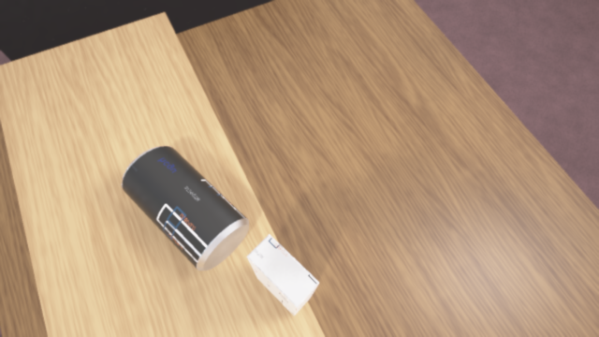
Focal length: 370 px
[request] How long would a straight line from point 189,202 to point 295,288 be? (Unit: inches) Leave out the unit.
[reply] 5.3
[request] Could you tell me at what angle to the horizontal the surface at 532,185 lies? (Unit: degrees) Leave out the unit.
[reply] 0
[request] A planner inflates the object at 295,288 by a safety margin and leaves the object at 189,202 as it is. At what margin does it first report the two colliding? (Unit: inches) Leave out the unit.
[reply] 1.5
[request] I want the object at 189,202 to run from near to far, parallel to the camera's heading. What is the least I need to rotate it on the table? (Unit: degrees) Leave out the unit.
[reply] 51
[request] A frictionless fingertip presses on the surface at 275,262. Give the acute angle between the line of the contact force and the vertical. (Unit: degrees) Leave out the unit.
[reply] 0
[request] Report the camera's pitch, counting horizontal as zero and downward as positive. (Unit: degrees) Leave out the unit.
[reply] 65
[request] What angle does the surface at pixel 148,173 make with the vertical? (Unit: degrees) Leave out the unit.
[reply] 81
